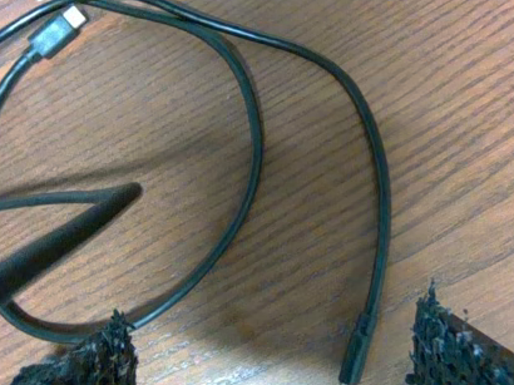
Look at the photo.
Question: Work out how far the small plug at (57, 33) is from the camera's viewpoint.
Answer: 18.8 centimetres

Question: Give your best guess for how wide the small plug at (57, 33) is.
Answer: 1.4 centimetres

